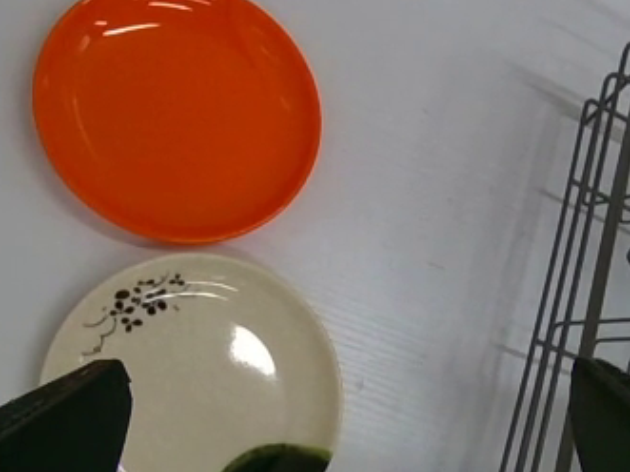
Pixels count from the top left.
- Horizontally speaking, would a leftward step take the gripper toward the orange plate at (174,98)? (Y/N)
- Y
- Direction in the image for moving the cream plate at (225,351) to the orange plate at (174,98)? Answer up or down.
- up
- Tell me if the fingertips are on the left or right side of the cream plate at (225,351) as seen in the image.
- right
